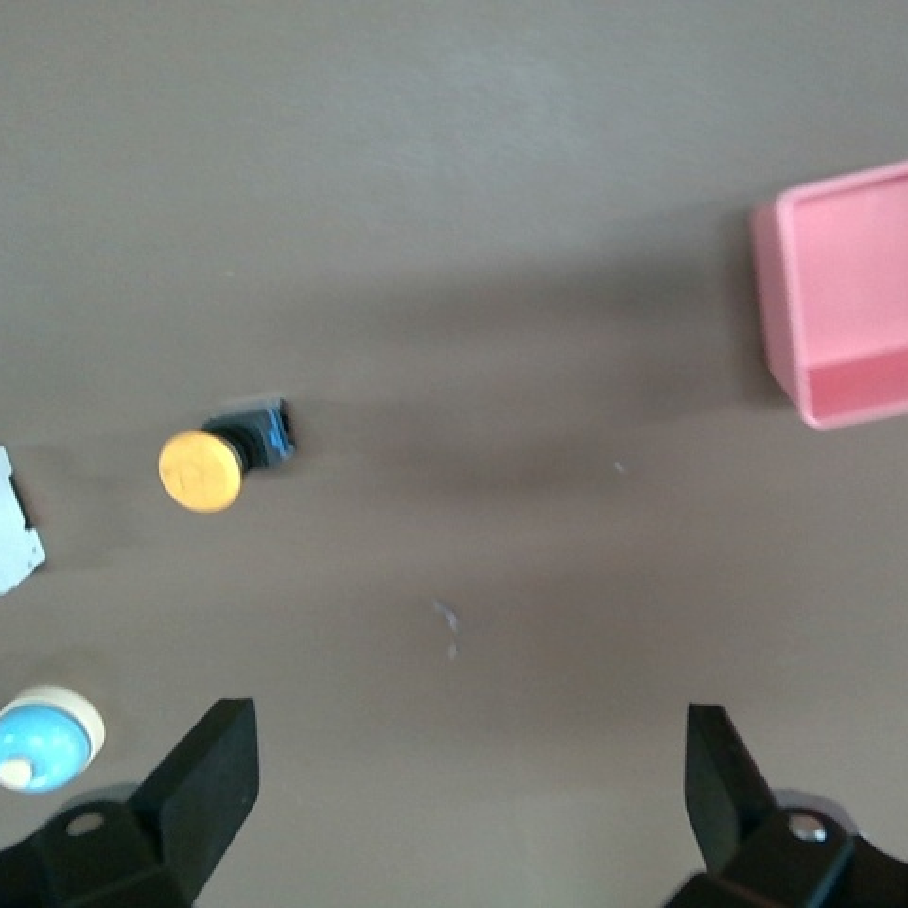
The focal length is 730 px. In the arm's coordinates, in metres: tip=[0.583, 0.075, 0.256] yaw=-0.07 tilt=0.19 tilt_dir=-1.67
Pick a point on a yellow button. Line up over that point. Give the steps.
Yellow button: at (201, 464)
Going straight down, the gripper lands at: (504, 423)
Error right in the image ≈ -0.140 m
Error up in the image ≈ 0.003 m
Image right, in the arm's axes = (cos(yaw), sin(yaw)) = (cos(-0.07), sin(-0.07)) = (0.998, -0.070)
Image up, in the arm's axes = (-sin(yaw), cos(yaw)) = (0.070, 0.998)
Move = error right × image right + error up × image up = -0.140 × (0.998, -0.070) + 0.003 × (0.070, 0.998) = (-0.140, 0.013) m
Target = tip + move = (0.583, 0.075) + (-0.140, 0.013) = (0.443, 0.088) m
Distance to move = √((-0.140)² + 0.013²) = 0.141 m
Already lined up (within 0.02 m)? 0.141 ≥ 0.02, so no
